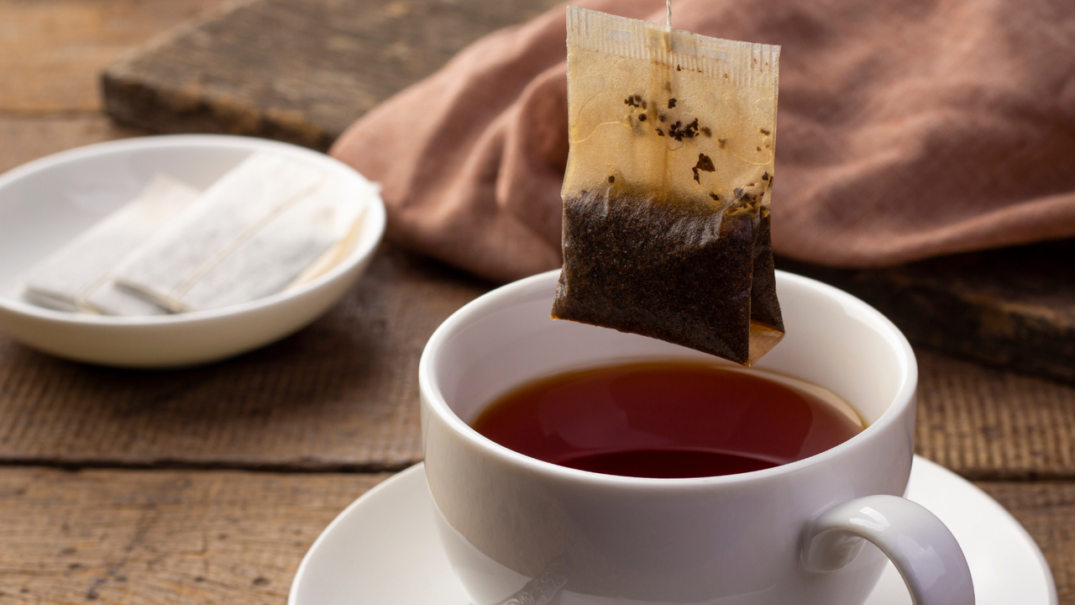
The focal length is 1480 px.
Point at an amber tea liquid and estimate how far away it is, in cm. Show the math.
Pixel: (668, 420)
Edges: (475, 420), (862, 423)
Span in pixels = sqrt((862 - 475)^2 + (423 - 420)^2) = 387 px
Real span ≈ 8.3 cm
Depth = focal length * real span / span in pixels = 1480 * 8.3 / 387 = 31.7 cm
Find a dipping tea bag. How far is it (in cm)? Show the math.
Pixel: (671, 184)
Edges: (648, 23), (690, 345)
Span in pixels = sqrt((690 - 648)^2 + (345 - 23)^2) = 325 px
Real span ≈ 5.8 cm
Depth = focal length * real span / span in pixels = 1480 * 5.8 / 325 = 26.4 cm
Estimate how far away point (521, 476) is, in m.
0.26
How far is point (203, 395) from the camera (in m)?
0.41
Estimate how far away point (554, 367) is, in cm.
32.5
